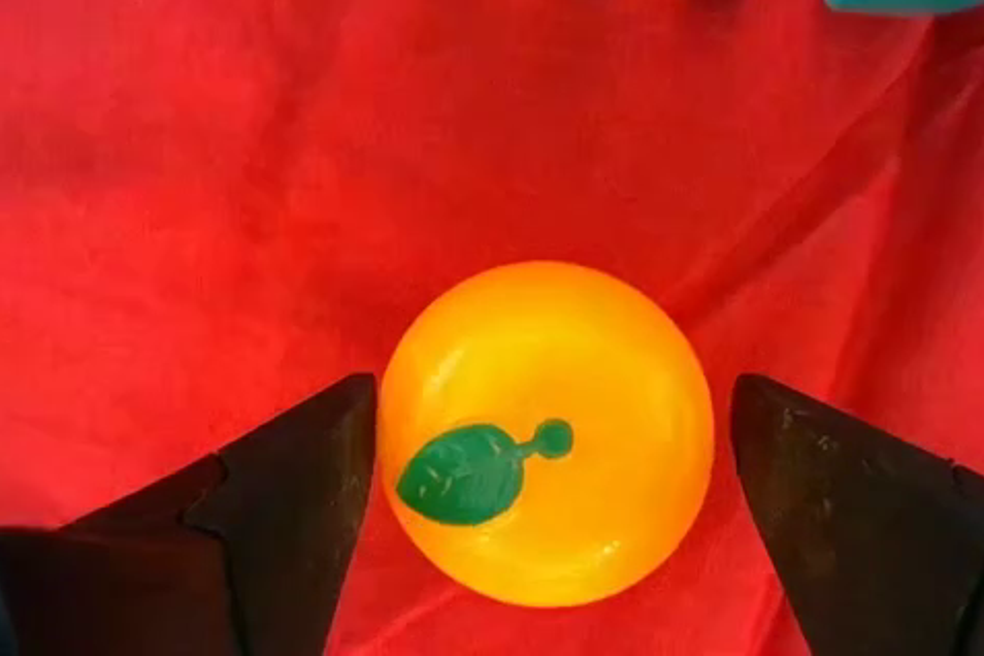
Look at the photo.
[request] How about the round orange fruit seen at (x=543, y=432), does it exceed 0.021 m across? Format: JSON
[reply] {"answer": true}
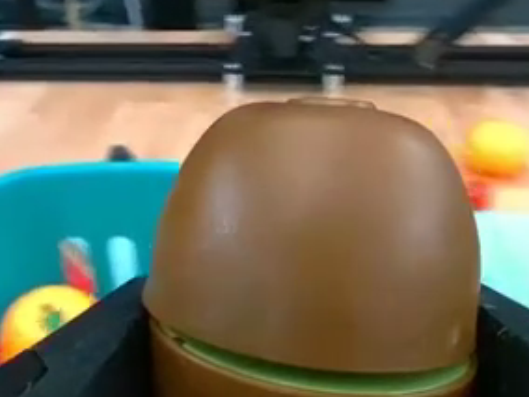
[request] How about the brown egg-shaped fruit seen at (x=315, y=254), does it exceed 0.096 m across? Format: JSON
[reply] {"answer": false}
